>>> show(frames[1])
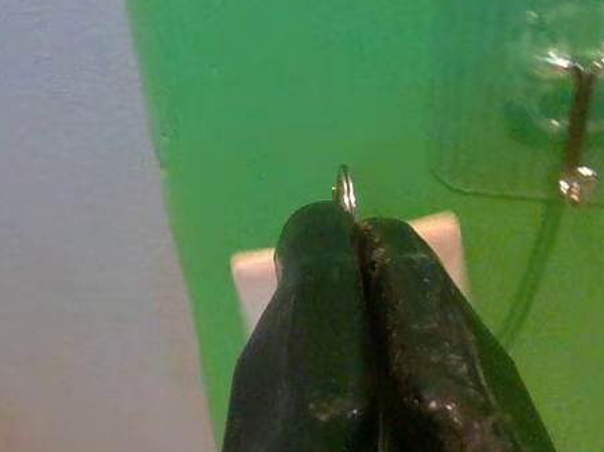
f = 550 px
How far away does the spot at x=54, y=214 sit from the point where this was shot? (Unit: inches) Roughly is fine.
8 inches
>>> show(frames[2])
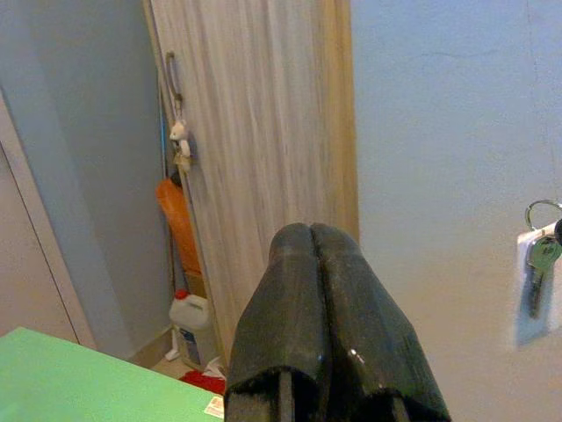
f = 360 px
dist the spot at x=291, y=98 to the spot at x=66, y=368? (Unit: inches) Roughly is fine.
22 inches
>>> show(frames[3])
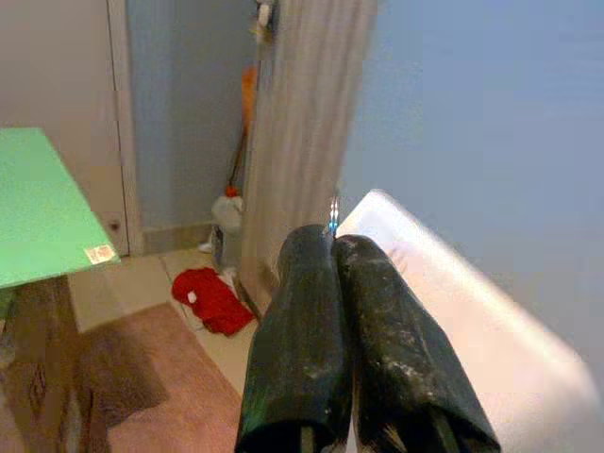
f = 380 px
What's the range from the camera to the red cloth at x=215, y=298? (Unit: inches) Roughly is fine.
42 inches
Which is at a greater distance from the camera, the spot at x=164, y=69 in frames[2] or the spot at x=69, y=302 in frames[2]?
the spot at x=69, y=302 in frames[2]
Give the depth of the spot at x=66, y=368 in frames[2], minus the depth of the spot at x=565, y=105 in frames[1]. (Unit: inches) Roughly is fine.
16 inches
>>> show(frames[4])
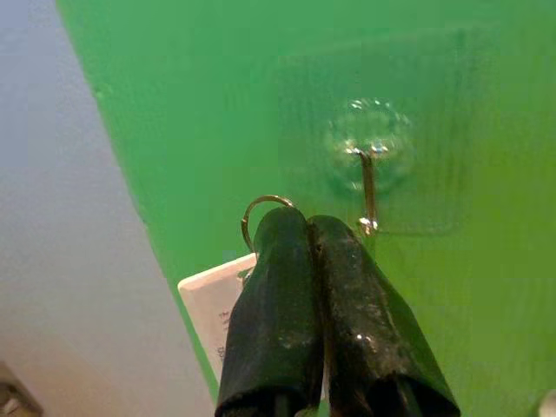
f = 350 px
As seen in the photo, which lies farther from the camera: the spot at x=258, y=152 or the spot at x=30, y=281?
the spot at x=30, y=281
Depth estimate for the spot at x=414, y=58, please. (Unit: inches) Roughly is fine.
4 inches
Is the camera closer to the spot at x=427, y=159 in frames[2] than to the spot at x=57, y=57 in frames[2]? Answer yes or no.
yes
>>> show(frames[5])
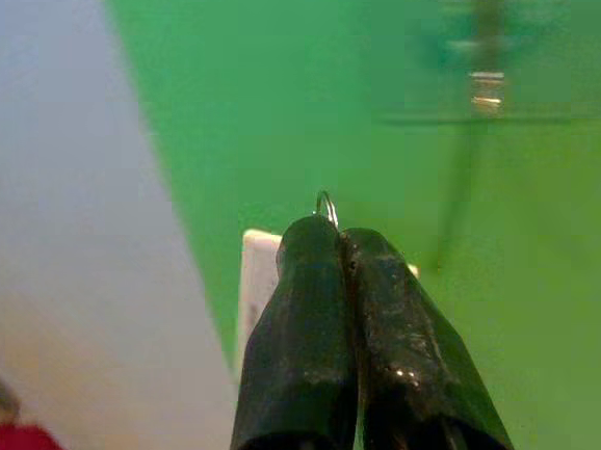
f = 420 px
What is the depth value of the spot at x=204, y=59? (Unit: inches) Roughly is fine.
5 inches
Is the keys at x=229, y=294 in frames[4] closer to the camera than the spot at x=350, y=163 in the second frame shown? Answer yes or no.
yes
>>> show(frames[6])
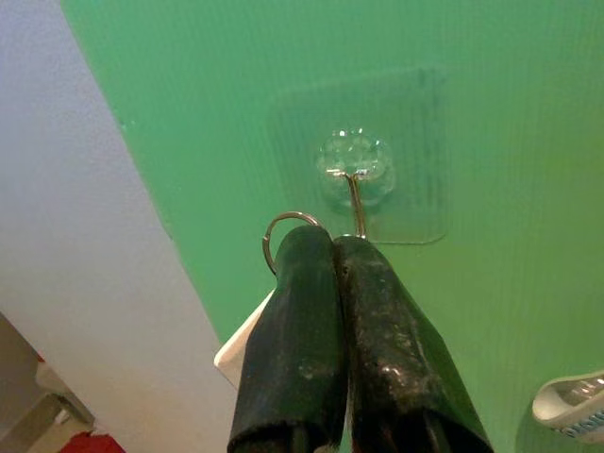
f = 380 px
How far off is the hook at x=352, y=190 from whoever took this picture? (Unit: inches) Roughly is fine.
5 inches
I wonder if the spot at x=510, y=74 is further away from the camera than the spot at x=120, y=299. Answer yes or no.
no
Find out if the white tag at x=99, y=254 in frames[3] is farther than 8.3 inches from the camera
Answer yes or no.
yes
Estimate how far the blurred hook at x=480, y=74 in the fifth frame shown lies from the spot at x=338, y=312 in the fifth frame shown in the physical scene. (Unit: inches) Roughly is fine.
3 inches
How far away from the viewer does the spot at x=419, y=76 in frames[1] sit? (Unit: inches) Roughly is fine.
4 inches
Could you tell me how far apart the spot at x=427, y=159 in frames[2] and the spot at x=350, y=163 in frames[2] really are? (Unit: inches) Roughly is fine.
4 inches
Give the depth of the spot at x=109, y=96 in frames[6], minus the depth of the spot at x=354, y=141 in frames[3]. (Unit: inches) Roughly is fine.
-9 inches
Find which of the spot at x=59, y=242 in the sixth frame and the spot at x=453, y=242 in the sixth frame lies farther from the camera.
the spot at x=59, y=242 in the sixth frame
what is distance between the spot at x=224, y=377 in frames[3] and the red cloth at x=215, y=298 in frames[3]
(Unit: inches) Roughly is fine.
9 inches
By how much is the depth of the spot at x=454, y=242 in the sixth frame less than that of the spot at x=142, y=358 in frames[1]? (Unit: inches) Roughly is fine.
4 inches
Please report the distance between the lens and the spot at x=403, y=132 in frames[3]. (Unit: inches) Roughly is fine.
13 inches
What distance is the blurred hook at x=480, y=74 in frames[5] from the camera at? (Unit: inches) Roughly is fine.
4 inches
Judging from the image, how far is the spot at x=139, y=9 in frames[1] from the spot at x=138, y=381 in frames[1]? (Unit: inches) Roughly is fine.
6 inches
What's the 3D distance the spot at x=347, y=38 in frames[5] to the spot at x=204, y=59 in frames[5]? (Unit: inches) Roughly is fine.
2 inches
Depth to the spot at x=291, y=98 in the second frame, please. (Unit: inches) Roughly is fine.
26 inches
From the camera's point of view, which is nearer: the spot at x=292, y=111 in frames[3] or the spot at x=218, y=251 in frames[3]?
the spot at x=292, y=111 in frames[3]
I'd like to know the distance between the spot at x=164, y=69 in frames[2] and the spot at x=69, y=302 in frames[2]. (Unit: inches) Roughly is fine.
27 inches
